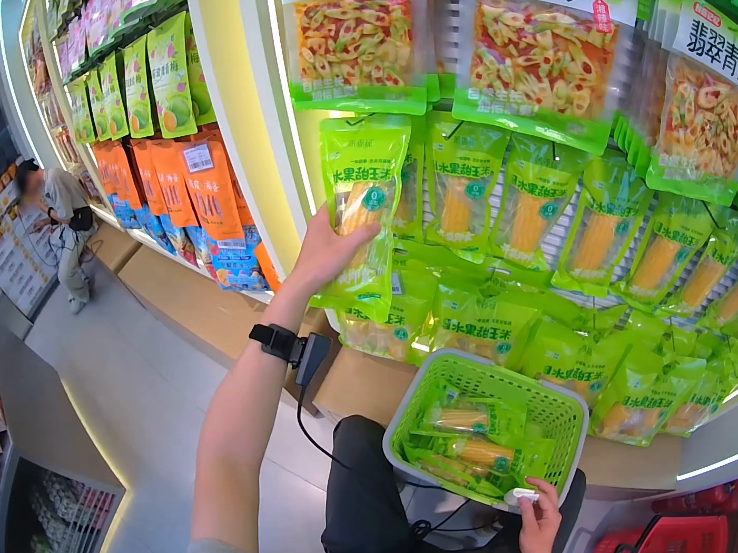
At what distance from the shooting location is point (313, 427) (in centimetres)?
109.8

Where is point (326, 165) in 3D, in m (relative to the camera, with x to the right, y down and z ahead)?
(-0.062, -0.156, 0.435)

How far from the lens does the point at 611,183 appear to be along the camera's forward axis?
362 millimetres

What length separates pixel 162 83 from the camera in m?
0.433

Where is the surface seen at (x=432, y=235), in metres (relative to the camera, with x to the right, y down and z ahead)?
(0.121, -0.078, 0.606)

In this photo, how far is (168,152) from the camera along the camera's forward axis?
0.621m

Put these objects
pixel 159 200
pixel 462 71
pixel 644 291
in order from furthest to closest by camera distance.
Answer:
pixel 159 200
pixel 644 291
pixel 462 71

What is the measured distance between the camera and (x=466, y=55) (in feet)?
0.948

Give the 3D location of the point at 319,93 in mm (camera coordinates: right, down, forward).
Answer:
(-71, -244, 382)

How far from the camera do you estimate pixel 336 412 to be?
2.814 feet

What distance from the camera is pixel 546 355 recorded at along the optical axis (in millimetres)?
564

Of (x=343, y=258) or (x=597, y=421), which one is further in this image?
(x=597, y=421)

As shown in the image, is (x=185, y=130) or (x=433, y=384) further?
(x=433, y=384)

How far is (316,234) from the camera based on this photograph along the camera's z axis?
1.356 feet

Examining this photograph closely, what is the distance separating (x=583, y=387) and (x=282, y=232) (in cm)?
73.2

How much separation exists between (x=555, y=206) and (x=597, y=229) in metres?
0.081

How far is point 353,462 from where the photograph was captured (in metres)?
0.567

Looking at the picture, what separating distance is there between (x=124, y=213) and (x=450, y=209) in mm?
1311

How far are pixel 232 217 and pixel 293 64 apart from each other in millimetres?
391

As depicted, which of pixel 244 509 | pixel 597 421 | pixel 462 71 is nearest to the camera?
pixel 244 509

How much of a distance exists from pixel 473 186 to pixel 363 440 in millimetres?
530

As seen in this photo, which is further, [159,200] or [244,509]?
[159,200]

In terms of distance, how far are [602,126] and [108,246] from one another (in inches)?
80.01
